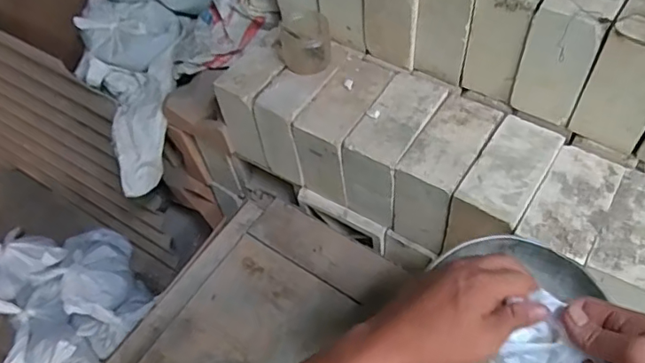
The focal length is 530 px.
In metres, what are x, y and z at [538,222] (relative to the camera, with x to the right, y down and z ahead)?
(0.318, 0.060, 0.780)

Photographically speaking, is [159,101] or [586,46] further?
[159,101]

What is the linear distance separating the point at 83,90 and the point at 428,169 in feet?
3.144

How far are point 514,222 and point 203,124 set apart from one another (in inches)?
27.96

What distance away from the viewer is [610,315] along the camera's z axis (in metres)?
0.430

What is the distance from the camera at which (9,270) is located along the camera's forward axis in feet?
5.296

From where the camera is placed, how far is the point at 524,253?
70.4 centimetres

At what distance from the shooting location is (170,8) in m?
1.330

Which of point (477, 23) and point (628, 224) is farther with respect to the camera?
point (477, 23)

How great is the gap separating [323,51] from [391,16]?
0.145m

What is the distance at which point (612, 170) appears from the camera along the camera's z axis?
83.0 centimetres

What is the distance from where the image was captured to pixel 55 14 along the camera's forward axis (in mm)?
1528

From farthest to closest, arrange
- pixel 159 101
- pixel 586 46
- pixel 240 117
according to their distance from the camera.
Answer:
pixel 159 101, pixel 240 117, pixel 586 46

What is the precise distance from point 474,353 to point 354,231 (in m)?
0.685

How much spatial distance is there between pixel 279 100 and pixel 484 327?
0.653m

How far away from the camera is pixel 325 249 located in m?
1.052

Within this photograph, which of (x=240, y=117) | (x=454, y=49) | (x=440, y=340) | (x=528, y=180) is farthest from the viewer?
(x=240, y=117)

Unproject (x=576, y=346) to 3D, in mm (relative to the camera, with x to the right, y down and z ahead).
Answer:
(205, 133, 428)

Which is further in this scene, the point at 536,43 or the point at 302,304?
the point at 302,304

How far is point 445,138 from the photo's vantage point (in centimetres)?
89.3

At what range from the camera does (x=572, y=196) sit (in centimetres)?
80.1

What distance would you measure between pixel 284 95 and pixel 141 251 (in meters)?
1.018

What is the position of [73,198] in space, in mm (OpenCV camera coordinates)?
(-856, 58, 1858)
